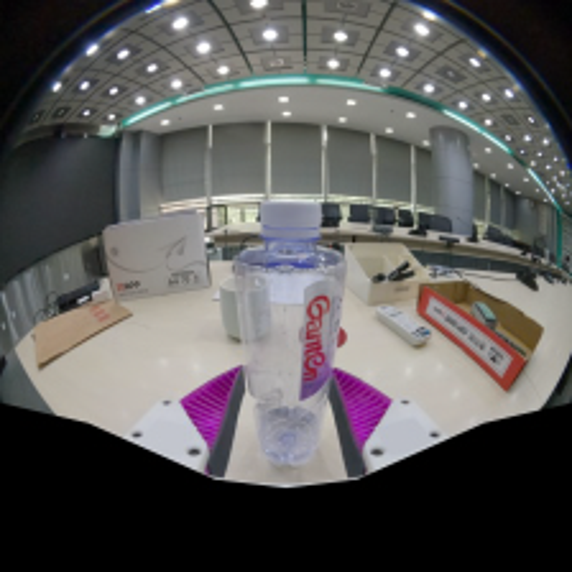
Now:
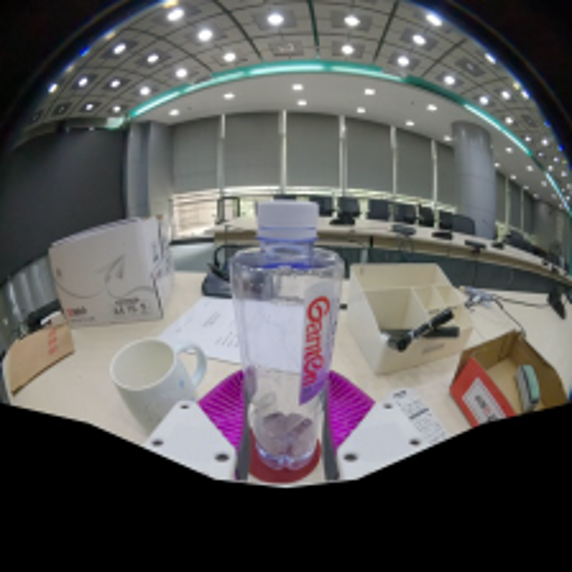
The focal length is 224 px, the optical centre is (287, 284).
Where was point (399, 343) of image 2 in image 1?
[376, 277]
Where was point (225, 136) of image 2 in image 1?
[213, 146]
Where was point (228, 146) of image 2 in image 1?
[215, 156]
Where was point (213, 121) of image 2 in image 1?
[201, 131]
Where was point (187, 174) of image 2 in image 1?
[176, 183]
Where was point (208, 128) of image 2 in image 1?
[196, 139]
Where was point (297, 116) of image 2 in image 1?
[281, 126]
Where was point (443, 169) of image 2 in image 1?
[421, 173]
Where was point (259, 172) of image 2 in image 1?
[245, 181]
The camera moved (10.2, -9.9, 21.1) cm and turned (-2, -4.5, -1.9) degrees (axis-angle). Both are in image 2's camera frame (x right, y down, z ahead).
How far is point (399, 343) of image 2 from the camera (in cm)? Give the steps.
Same point in image 1: (376, 277)
Lens distortion: too large to triangulate
Depth by eye ≈ 24.8 cm
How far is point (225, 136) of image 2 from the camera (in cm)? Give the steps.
Same point in image 1: (213, 146)
Lens distortion: too large to triangulate
Depth by eye ≈ 417.1 cm
